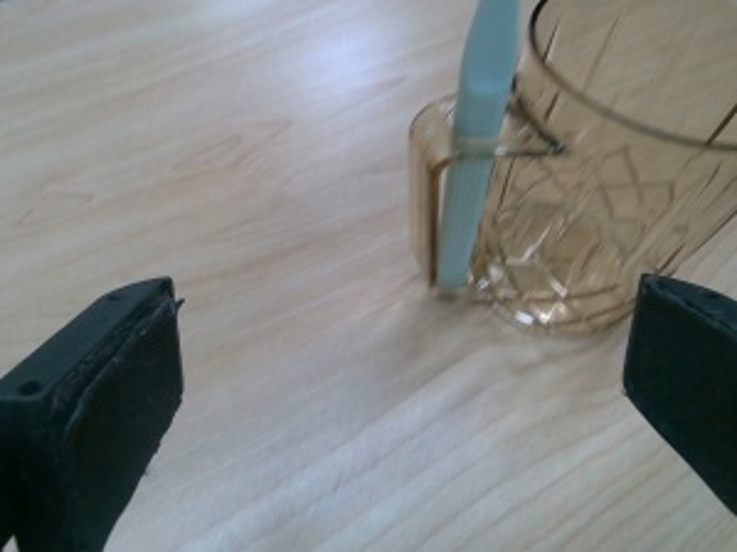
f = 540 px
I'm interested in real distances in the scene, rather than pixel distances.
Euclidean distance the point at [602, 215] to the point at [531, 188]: 2 cm
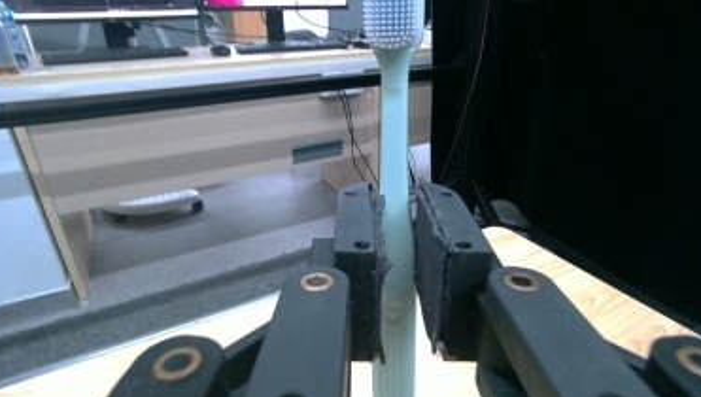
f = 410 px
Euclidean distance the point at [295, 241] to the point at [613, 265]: 116 cm
